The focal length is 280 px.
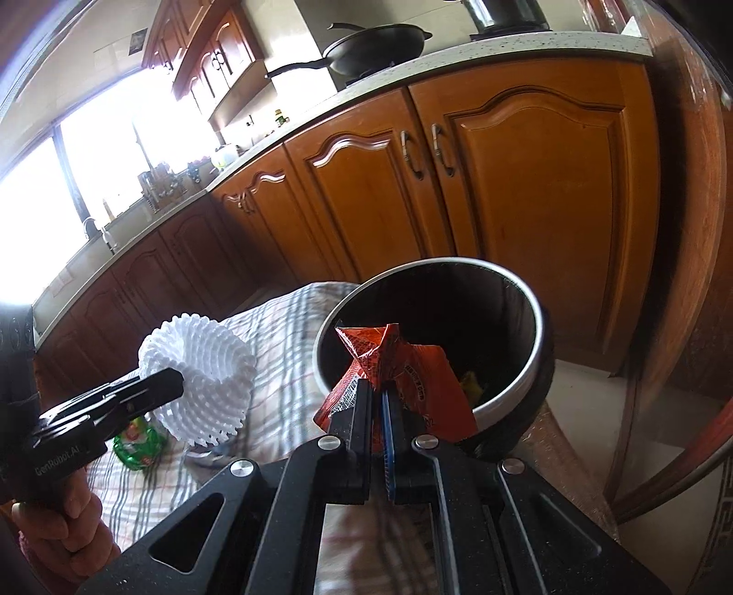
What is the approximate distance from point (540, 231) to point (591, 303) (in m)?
0.20

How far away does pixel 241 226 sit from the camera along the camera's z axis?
1.29 m

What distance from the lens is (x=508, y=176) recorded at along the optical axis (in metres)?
0.43

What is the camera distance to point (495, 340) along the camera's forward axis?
0.30 metres

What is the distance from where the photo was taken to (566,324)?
0.55 metres

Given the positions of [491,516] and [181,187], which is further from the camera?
[181,187]

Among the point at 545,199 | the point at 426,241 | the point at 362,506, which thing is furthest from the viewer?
the point at 426,241

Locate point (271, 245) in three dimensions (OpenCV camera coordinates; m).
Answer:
(-0.461, -0.318, 1.213)

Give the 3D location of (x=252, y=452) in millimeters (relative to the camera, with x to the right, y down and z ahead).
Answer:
(-112, 130, 226)

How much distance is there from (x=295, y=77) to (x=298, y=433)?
124.7 cm

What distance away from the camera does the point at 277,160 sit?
0.79 metres

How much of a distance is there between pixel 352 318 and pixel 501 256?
41.8cm

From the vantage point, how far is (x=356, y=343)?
128mm

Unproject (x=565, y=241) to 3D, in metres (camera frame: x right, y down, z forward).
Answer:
(0.368, -0.139, 0.436)

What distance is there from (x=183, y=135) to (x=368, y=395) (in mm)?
2472

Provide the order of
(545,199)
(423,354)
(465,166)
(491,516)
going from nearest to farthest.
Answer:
(491,516), (423,354), (545,199), (465,166)

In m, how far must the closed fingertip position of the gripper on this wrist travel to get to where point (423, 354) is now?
0.03

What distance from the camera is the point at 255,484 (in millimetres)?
62

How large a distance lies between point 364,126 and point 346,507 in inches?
26.14

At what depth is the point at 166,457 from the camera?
247 millimetres

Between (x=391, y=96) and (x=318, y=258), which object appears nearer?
(x=391, y=96)

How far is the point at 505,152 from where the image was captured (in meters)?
0.40

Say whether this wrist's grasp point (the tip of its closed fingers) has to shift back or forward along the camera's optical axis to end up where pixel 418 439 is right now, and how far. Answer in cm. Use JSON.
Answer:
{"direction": "back", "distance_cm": 5.0}

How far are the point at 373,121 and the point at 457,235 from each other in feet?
1.05

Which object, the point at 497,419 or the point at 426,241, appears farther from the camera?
the point at 426,241

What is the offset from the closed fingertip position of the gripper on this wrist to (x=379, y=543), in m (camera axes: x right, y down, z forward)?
(0.003, 0.114, 0.012)

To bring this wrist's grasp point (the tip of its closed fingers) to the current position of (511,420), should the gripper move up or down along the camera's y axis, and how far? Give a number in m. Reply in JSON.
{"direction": "down", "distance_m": 0.040}
